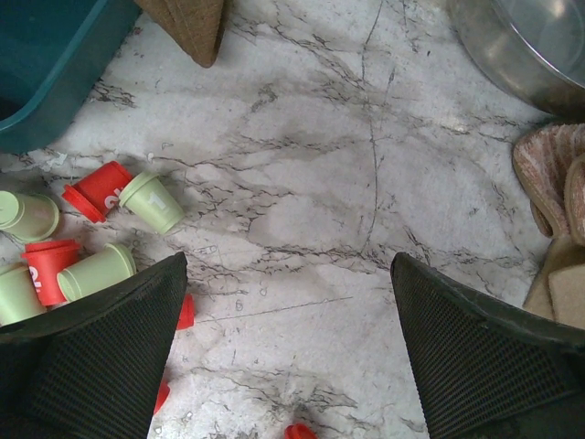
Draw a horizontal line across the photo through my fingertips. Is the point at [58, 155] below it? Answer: No.
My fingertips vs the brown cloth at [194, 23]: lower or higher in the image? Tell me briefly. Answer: In the image, the fingertips appear lower than the brown cloth at [194, 23].
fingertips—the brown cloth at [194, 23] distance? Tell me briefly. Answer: About 21.7 centimeters.
